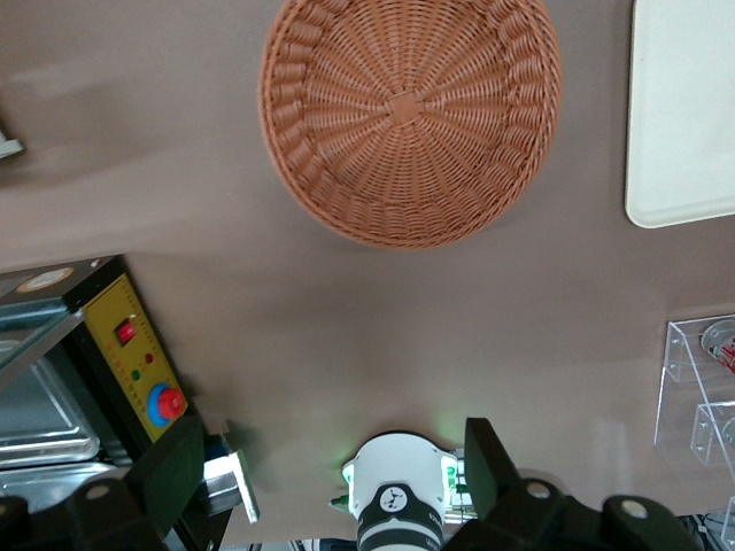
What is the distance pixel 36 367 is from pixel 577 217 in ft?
2.244

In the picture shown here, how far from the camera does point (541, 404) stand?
66.5 centimetres

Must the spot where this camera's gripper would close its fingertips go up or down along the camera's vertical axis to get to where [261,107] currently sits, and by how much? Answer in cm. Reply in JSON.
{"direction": "up", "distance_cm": 22.4}

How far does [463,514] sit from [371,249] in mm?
501

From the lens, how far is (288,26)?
0.408 meters

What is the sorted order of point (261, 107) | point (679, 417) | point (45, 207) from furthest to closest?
point (679, 417), point (45, 207), point (261, 107)

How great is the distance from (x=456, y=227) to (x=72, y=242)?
0.495m

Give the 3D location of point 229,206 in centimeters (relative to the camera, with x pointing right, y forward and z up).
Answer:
(-17.4, 54.8, 9.3)

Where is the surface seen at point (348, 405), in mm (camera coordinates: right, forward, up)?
(-34, 686, -191)

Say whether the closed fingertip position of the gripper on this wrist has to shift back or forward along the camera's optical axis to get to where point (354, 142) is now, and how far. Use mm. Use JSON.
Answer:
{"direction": "forward", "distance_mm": 329}

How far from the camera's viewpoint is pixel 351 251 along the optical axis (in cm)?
56.7

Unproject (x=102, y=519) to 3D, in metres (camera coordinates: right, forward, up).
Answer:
(-0.057, 0.094, -0.051)

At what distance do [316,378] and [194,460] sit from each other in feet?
1.738

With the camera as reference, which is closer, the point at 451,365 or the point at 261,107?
the point at 261,107

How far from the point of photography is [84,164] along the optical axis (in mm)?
533

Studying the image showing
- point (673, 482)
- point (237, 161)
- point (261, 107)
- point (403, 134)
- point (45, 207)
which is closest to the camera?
point (261, 107)

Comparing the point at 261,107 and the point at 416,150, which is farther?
the point at 416,150

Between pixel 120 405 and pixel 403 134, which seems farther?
pixel 120 405

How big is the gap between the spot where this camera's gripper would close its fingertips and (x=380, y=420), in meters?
0.559

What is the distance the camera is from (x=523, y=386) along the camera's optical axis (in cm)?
65.1

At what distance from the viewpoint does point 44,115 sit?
51.0cm

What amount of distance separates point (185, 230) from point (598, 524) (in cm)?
56.1

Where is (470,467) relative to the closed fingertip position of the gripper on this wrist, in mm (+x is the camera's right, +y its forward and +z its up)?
(43, -26, -5)

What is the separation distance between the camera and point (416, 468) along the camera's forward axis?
0.642m

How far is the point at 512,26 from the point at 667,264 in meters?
0.350

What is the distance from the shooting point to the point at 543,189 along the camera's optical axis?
0.517 m

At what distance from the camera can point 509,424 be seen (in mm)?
685
